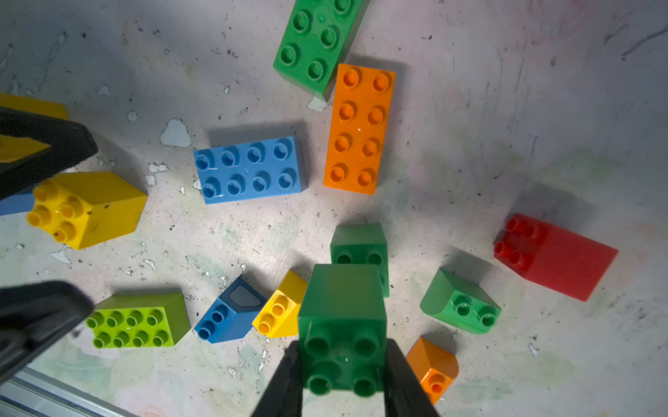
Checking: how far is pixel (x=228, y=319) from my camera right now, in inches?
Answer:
Pixel (x=228, y=319) sits 6.2 in from the camera.
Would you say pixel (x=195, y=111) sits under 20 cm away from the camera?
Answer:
Yep.
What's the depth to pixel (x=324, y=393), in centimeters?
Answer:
The range from the camera to pixel (x=324, y=393) is 8.4 cm.
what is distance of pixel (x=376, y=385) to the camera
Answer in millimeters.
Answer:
Along the camera's viewing axis, pixel (x=376, y=385) is 81 mm out.
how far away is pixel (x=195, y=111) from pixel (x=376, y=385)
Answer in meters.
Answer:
Pixel (x=195, y=111) lies at a distance from pixel (x=376, y=385) of about 0.181 m.
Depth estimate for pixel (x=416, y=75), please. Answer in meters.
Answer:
The estimated depth of pixel (x=416, y=75) from the camera is 0.145 m.
